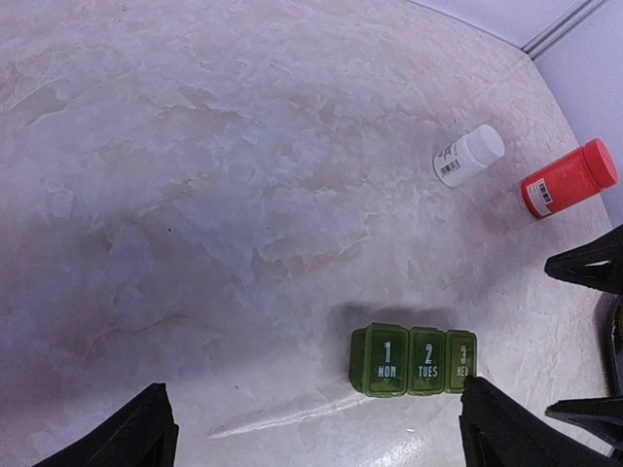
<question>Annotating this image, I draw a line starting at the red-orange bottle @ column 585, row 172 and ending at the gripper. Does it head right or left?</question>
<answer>left</answer>
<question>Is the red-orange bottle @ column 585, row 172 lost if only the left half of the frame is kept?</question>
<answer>yes</answer>
